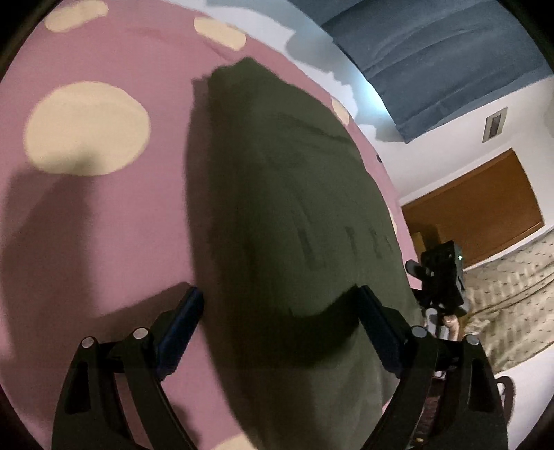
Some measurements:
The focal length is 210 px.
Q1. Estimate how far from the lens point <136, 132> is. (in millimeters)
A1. I'd estimate 114 millimeters.

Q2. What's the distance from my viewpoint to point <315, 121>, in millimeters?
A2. Somewhere near 148 millimeters.

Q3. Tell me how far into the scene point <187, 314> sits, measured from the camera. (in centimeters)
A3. Somewhere near 8.7 centimeters.

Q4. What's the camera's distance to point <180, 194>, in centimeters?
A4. That's 12.9 centimeters.

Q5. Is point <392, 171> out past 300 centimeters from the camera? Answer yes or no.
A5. No

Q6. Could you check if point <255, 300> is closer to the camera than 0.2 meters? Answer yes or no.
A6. Yes

